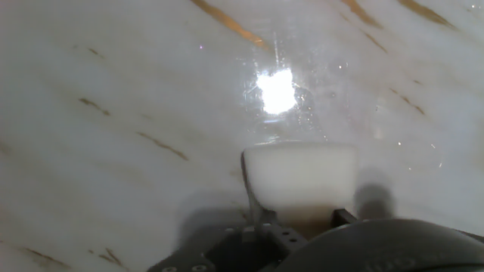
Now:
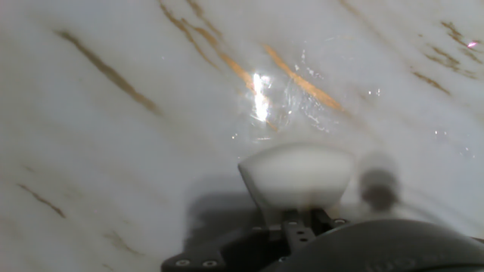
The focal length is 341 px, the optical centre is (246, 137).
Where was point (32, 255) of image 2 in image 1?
[158, 200]
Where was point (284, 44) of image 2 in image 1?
out of view
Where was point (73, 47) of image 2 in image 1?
out of view
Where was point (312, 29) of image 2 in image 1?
out of view
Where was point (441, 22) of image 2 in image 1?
out of view
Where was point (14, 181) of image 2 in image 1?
[133, 130]
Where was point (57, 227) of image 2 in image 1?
[181, 170]
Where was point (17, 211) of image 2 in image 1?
[139, 158]
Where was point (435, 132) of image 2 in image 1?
out of view
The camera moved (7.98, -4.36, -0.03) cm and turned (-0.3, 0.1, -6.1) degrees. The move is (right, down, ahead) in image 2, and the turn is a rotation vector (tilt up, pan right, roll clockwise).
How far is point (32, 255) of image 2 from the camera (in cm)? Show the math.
Match in image 1: (158, 200)
Lens distortion: small
With the camera's turn undone = (158, 200) rotated by (0.3, -0.1, 6.1) degrees = (151, 188)
Parallax in x = 151 − 32 = 119 px
Pixels from centre = 151 − 246 = -95 px
Depth = (focal length × move right − pixels from centre × move ahead) ÷ parallax = (341 × 7.98 − (-95) × (-0.03)) ÷ 119 = (2721.18 − 2.85) ÷ 119 = 2718.33 ÷ 119 = 22.8 cm
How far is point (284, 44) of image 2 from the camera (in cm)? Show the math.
Match in image 1: out of view, so can't triangulate
Depth by eye ≈ 23.3 cm
